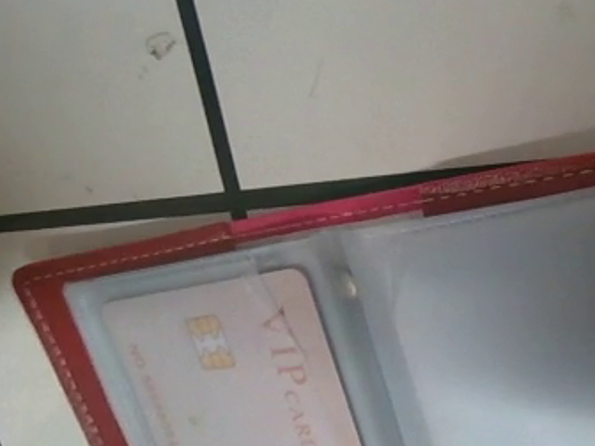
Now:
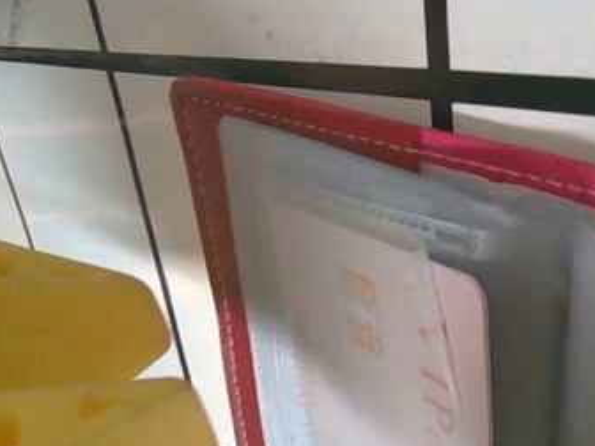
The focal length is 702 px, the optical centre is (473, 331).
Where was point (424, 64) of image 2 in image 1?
[221, 189]
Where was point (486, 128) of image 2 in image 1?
[273, 222]
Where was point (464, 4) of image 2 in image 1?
[243, 149]
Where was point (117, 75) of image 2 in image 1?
out of view
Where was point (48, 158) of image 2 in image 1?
out of view
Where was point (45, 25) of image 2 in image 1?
out of view
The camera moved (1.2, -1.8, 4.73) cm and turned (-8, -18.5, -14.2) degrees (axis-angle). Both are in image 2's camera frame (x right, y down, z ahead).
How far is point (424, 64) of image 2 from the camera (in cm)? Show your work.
Same point in image 1: (221, 189)
Lens distortion: small
Without the rotation = (221, 189) rotated by (8, 18.5, 14.2) degrees = (504, 64)
Shift in x = 504 − 424 = 80 px
Pixels from centre = 504 − 473 = 31 px
Depth = (focal length × move right − pixels from centre × move ahead) / shift = (702 × 1.2 − 31 × 4.73) / 80 = (842.4 − 146.63) / 80 = 695.77 / 80 = 8.7 cm
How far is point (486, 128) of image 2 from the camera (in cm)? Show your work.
Same point in image 1: (273, 222)
Lens distortion: small
Without the rotation = (273, 222) rotated by (8, 18.5, 14.2) degrees = (545, 106)
Shift in x = 545 − 486 = 59 px
Pixels from centre = 545 − 473 = 72 px
Depth = (focal length × move right − pixels from centre × move ahead) / shift = (702 × 1.2 − 72 × 4.73) / 59 = (842.4 − 340.56) / 59 = 501.84 / 59 = 8.5 cm
